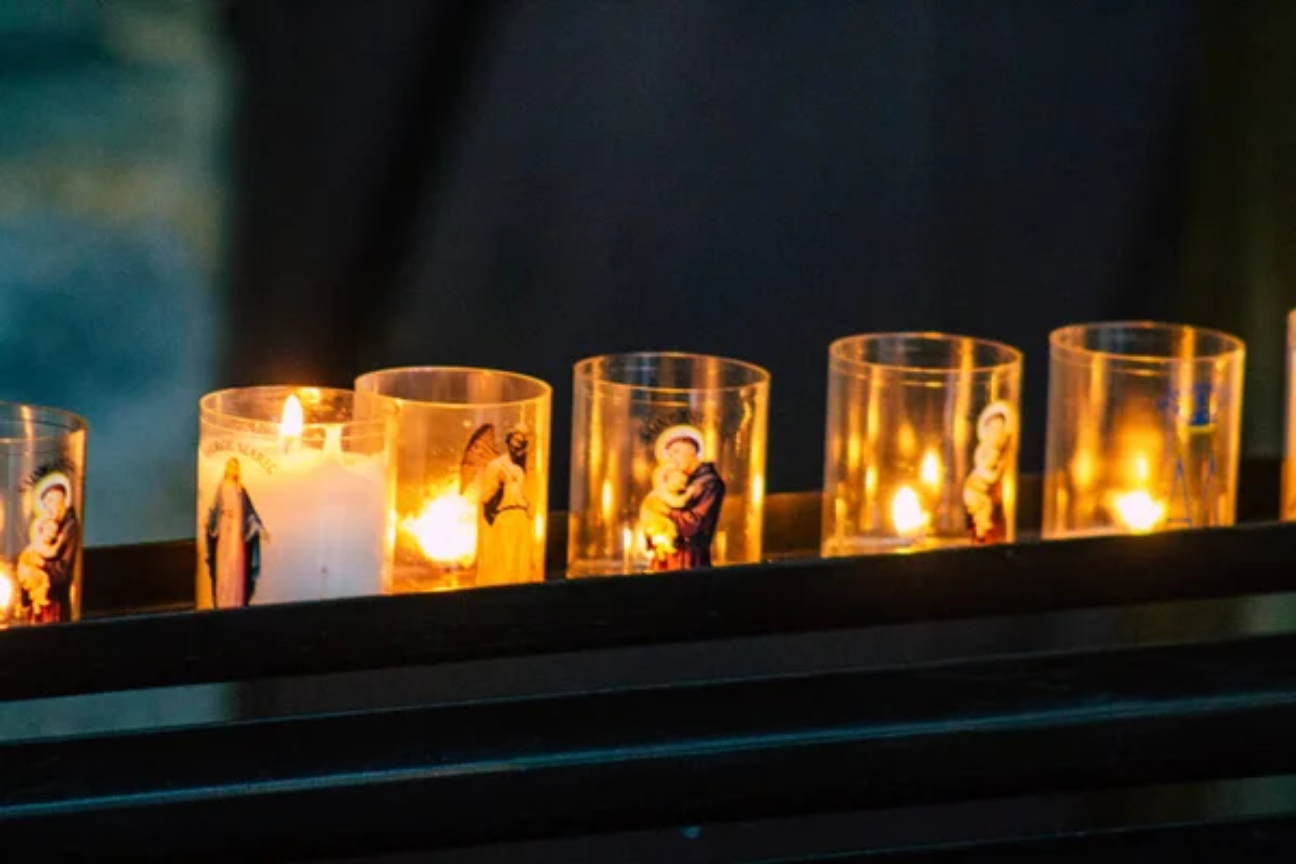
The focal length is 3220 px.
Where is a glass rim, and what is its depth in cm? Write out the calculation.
Location: (1137, 357)
Edges: (1048, 342), (1245, 344)
Apparent span = sqrt((1245 - 1048)^2 + (344 - 342)^2) = 197 px
Real span: about 6.3 cm
Depth = focal length * real span / apparent span = 3220 * 6.3 / 197 = 103.0 cm
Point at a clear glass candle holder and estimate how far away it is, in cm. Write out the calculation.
Location: (467, 476)
Edges: (459, 368), (476, 586)
Apparent span = sqrt((476 - 459)^2 + (586 - 368)^2) = 219 px
Real span: about 6.4 cm
Depth = focal length * real span / apparent span = 3220 * 6.4 / 219 = 94.1 cm
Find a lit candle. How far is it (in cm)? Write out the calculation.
Location: (290, 513)
Edges: (199, 482), (385, 547)
Apparent span = sqrt((385 - 199)^2 + (547 - 482)^2) = 197 px
Real span: about 5.5 cm
Depth = focal length * real span / apparent span = 3220 * 5.5 / 197 = 89.9 cm
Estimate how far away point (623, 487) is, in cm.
95.5
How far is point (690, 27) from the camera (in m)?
1.189
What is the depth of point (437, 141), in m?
1.169
